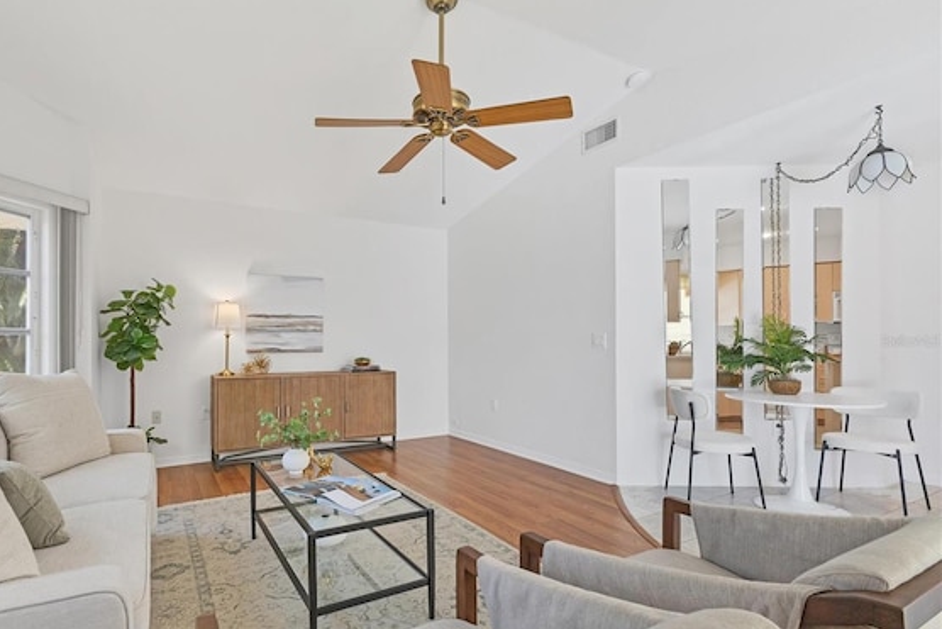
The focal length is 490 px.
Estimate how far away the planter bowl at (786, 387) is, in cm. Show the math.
Edge pixels: (766, 386), (801, 387)
Actual span ≈ 23.2 cm
Span in the image = √((801 − 766)² + (387 − 386)²) = 35 px
Distance = focal length × actual span ÷ span in the image = 490 × 23.2 ÷ 35 = 324.8 cm
